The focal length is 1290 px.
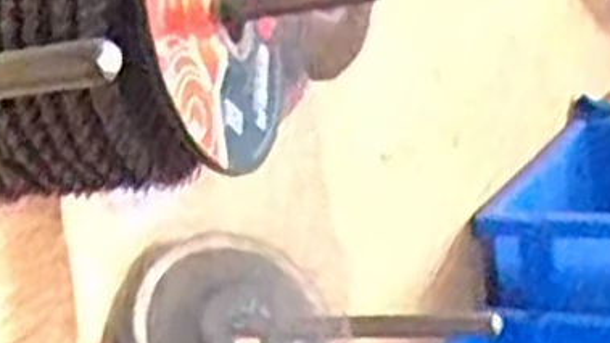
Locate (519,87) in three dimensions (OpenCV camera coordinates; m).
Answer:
(0.174, -0.068, 1.064)

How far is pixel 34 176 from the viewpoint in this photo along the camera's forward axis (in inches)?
16.57

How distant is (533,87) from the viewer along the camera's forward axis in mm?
1096

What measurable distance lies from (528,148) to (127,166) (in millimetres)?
725

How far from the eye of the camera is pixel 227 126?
1.353ft

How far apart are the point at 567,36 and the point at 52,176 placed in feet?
2.677

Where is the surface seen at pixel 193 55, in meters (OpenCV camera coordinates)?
(-0.034, -0.035, 0.392)

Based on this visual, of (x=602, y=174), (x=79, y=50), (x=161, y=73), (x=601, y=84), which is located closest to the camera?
(x=79, y=50)

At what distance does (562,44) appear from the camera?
1.148m

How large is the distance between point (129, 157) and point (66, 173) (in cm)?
2.8

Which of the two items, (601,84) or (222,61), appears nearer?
(222,61)

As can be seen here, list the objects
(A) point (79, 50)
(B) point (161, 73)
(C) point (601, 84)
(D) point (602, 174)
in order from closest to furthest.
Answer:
1. (A) point (79, 50)
2. (B) point (161, 73)
3. (D) point (602, 174)
4. (C) point (601, 84)

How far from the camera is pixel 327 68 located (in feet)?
1.804

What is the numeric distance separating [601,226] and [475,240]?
0.278ft

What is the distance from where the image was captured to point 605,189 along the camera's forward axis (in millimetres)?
1111

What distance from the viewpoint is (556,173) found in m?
1.109

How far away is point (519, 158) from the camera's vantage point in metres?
1.074

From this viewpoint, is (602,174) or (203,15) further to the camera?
(602,174)

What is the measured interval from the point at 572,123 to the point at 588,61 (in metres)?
0.091

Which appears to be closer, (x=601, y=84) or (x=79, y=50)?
(x=79, y=50)

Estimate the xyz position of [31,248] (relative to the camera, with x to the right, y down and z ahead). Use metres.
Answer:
(-0.103, 0.029, 0.481)

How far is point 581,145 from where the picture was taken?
113.6 cm
